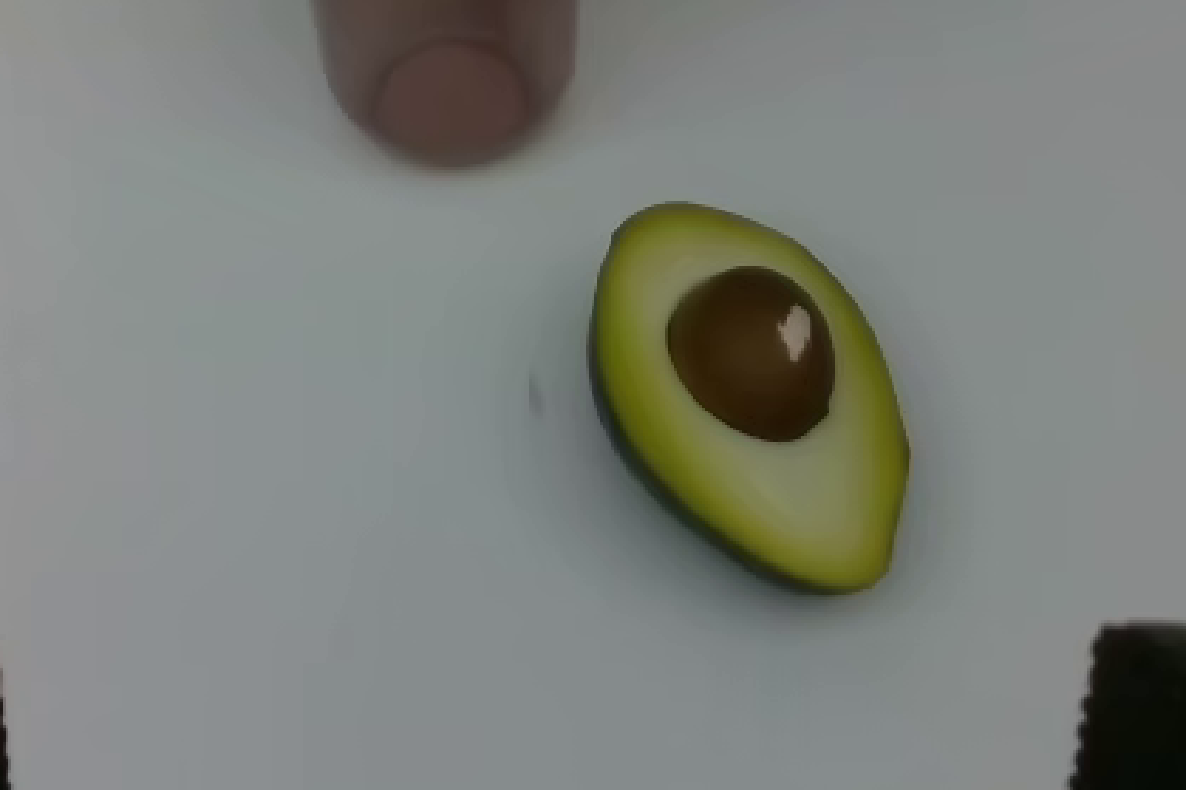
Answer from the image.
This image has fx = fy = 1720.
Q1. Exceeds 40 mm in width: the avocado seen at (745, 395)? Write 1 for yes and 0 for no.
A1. 1

